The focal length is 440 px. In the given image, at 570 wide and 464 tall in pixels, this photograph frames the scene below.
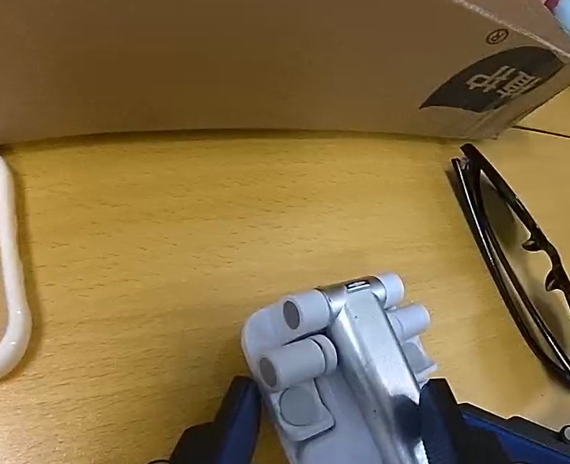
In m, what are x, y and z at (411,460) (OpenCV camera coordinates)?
(0.034, 0.062, 0.106)

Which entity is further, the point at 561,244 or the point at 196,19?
the point at 561,244

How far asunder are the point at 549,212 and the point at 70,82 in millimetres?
278

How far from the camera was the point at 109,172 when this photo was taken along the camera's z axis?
14.5 centimetres

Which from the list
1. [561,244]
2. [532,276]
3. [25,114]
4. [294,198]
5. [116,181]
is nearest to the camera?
[25,114]

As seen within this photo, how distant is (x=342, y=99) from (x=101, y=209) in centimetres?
9.9

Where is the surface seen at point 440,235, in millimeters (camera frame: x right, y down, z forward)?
(72, 1, 197)

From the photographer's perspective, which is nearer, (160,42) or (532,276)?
(160,42)

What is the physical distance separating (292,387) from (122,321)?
5.4cm

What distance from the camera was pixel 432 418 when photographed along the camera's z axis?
97 millimetres

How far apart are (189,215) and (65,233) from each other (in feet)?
0.141

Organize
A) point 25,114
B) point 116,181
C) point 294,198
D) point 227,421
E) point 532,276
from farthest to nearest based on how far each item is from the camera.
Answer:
point 532,276 → point 294,198 → point 116,181 → point 25,114 → point 227,421

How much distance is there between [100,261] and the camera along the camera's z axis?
0.427ft

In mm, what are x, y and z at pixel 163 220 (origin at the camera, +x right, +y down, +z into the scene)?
(-41, -4, 145)

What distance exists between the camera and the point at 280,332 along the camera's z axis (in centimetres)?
12.2

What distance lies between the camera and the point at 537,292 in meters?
0.207

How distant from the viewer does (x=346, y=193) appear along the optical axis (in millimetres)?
184

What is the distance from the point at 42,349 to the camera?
0.111 m

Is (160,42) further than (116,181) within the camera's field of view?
No

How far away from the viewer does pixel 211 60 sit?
129 millimetres

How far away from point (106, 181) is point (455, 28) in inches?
5.19

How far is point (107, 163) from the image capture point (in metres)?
0.146

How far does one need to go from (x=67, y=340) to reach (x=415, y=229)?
14.7 cm
